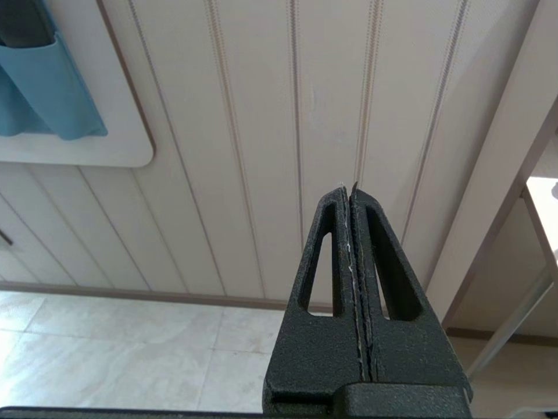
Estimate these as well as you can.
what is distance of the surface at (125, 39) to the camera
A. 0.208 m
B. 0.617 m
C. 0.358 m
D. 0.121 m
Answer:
B.
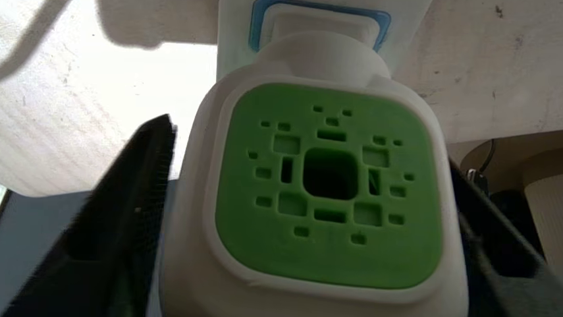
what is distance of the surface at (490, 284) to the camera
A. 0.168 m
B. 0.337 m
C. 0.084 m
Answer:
C.
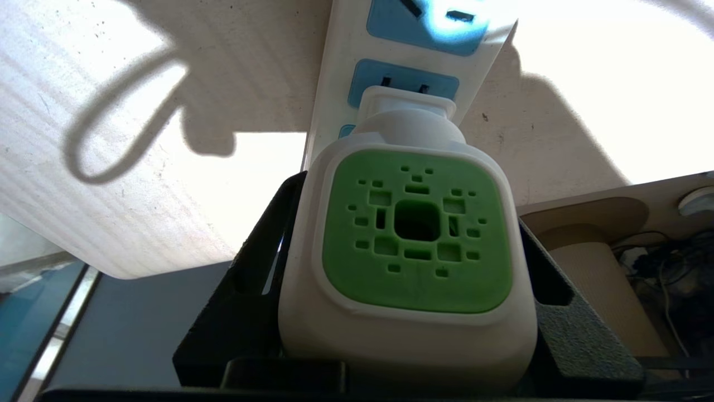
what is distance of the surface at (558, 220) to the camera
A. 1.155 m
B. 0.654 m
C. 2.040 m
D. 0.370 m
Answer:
A.
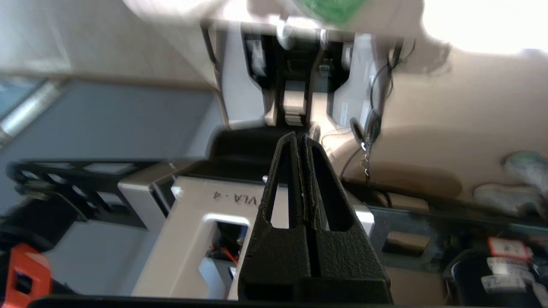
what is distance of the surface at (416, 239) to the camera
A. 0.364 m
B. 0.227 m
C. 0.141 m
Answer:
A.
